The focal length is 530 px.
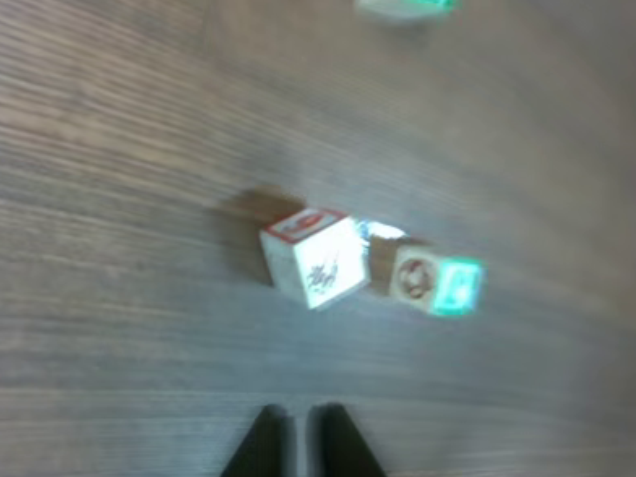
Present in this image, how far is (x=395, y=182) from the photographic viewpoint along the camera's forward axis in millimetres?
264

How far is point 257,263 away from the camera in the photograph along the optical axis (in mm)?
228

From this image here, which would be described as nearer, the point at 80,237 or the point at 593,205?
the point at 80,237

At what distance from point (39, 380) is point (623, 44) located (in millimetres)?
397

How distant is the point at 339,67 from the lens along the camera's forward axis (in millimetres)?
233

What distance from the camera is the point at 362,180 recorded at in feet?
0.828

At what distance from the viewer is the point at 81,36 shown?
17.2cm

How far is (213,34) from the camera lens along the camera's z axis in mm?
197

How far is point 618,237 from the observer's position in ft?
1.342

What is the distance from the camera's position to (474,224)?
12.03 inches

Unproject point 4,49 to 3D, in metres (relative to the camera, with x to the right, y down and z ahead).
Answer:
(-0.097, -0.059, 0.161)

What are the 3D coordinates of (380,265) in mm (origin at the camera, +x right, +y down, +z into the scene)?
(32, 14, 269)

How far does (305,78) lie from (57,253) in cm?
12.0

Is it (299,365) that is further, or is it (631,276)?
(631,276)

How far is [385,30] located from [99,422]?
8.17 inches

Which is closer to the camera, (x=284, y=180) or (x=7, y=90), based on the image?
(x=7, y=90)

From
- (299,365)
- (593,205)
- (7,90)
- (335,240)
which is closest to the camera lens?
(7,90)

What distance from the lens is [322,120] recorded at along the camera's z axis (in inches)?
9.16

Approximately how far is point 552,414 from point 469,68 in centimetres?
27.7

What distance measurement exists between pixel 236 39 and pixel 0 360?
0.472ft

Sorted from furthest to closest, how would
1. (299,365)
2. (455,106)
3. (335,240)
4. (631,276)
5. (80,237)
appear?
(631,276) > (455,106) > (299,365) > (335,240) > (80,237)

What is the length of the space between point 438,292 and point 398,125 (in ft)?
0.275

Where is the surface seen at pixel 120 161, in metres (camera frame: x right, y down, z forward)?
(-0.071, -0.027, 0.187)
